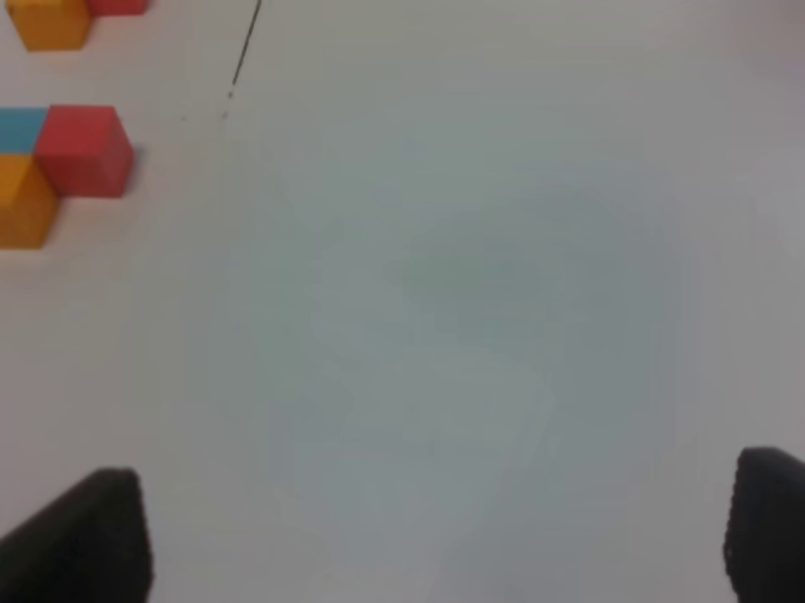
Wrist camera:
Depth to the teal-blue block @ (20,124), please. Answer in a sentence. The distance from the camera to the teal-blue block @ (20,124) is 436 mm.
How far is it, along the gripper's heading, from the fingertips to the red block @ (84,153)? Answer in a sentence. The forward distance from the fingertips along the tool axis to the red block @ (84,153) is 331 mm.
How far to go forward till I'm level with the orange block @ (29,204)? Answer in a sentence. The remaining forward travel before the fingers are even with the orange block @ (29,204) is 318 mm.
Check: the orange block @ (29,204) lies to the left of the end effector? Yes.
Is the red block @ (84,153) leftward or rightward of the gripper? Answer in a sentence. The red block @ (84,153) is positioned to the gripper's left.
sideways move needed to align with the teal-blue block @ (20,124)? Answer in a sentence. Lining my fingers up with the teal-blue block @ (20,124) takes a sideways move of 209 mm left.
